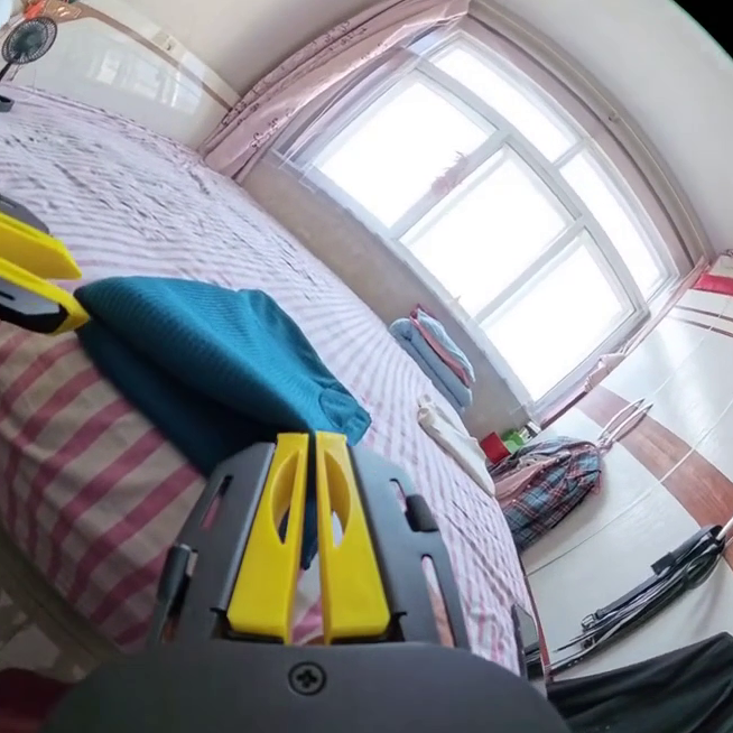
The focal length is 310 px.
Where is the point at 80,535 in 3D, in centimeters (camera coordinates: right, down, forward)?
(-23.6, 12.9, 16.1)

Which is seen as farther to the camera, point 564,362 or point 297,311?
point 564,362

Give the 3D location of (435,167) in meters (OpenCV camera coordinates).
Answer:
(0.660, -1.780, 2.575)

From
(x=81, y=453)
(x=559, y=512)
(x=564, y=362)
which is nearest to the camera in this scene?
(x=81, y=453)

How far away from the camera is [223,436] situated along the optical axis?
228 mm

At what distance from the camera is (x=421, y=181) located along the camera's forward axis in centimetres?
260.3

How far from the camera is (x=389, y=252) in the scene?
2482 millimetres

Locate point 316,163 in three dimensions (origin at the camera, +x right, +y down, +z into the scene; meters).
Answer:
(-0.362, -1.840, 2.555)

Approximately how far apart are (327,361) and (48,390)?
0.57 m

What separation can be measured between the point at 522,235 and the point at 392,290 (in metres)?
1.37

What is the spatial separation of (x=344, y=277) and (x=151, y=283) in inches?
91.61

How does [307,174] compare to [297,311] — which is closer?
[297,311]

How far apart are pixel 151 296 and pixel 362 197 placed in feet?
9.21

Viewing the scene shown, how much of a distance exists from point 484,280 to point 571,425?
54.53 inches

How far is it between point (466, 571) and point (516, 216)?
3.04 m

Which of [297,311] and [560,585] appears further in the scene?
[560,585]

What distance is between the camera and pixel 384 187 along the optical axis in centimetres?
263.1

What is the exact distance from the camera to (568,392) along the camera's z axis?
263.6 cm

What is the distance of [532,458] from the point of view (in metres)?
1.80

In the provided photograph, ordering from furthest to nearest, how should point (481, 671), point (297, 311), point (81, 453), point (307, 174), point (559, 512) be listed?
point (307, 174)
point (559, 512)
point (297, 311)
point (81, 453)
point (481, 671)

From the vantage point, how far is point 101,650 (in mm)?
332

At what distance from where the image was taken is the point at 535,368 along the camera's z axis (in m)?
2.78

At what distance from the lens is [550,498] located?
4.953 feet
